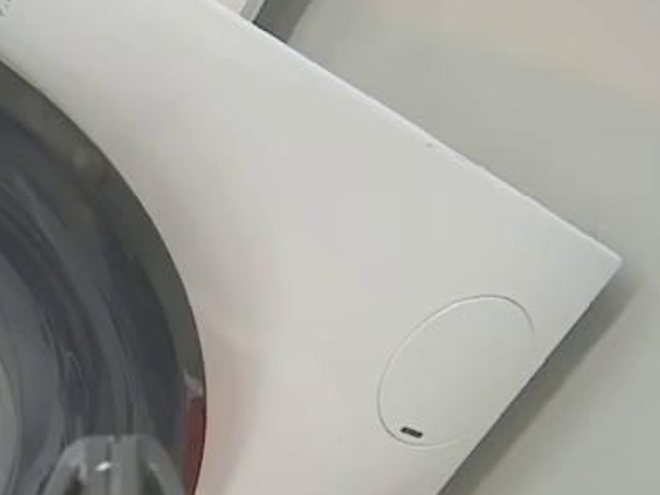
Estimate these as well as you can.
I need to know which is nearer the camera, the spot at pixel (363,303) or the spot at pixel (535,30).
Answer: The spot at pixel (363,303)
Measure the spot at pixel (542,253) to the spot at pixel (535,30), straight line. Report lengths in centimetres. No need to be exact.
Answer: About 33 centimetres
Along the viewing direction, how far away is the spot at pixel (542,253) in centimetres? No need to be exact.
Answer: About 59 centimetres
